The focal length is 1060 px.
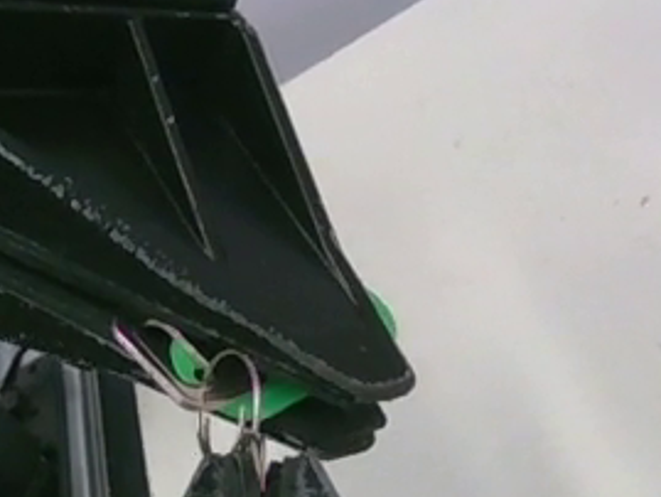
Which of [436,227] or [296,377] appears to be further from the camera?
[436,227]

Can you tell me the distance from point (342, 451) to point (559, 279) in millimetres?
329

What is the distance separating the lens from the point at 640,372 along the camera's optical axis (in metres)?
0.432

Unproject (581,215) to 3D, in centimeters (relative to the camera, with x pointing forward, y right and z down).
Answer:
(51.5, 11.7, -1.6)

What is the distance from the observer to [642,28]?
59.8 centimetres

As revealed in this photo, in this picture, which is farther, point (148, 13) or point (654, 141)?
point (654, 141)

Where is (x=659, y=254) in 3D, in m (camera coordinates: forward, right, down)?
(0.474, 0.143, 0.003)

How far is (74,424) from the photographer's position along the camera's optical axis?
584mm

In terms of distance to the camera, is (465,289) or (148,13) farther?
(465,289)

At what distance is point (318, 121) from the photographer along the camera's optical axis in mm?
690

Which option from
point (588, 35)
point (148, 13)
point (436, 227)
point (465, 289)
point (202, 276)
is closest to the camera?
point (202, 276)

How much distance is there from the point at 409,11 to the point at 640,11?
6.97 inches

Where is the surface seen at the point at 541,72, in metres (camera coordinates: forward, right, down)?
(0.615, 0.116, -0.099)

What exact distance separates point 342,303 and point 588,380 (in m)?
0.286

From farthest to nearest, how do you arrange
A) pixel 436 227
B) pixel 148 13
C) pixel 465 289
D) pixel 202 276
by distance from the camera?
pixel 436 227
pixel 465 289
pixel 148 13
pixel 202 276

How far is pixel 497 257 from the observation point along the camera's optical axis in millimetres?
522

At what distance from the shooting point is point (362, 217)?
1.958 ft

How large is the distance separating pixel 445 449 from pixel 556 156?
7.17 inches

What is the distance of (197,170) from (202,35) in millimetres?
27

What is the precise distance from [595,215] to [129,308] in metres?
0.375

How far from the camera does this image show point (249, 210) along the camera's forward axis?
18.6cm

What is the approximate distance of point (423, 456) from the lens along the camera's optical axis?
45.2 centimetres

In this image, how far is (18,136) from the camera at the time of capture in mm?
176
